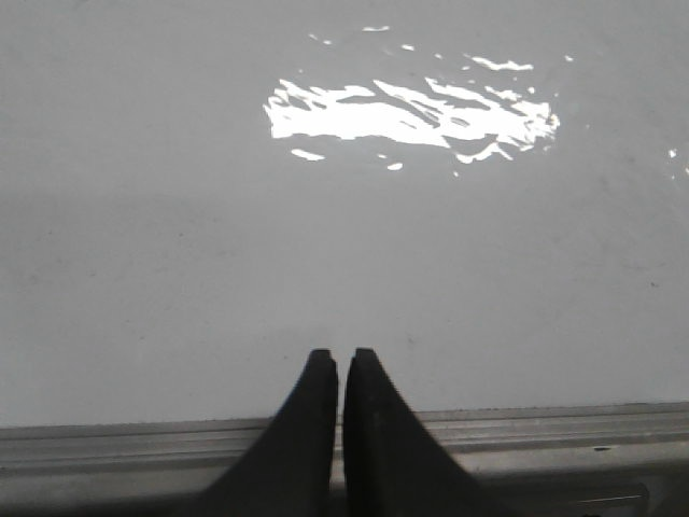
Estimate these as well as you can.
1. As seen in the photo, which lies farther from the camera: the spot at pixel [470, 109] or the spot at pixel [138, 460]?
the spot at pixel [470, 109]
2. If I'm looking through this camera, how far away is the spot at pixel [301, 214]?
6.7in
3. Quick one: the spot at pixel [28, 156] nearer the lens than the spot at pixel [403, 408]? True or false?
false
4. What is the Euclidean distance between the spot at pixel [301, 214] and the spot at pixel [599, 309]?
4.1in
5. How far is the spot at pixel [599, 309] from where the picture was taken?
7.1in
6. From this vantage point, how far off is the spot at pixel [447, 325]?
6.7in
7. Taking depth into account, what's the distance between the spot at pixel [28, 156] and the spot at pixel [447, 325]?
5.5in
